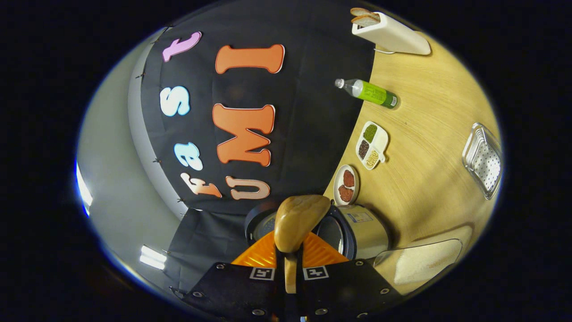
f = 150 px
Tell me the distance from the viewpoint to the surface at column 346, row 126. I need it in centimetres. Looks like 61.8 centimetres.
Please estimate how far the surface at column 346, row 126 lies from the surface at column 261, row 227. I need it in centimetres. I get 60.1 centimetres.
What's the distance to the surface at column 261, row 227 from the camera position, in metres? Depth: 0.330 metres.
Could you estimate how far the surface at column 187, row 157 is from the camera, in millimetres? Depth: 751 millimetres.
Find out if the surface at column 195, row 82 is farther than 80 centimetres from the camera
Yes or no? no
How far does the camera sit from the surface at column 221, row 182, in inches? That's 35.0 inches.
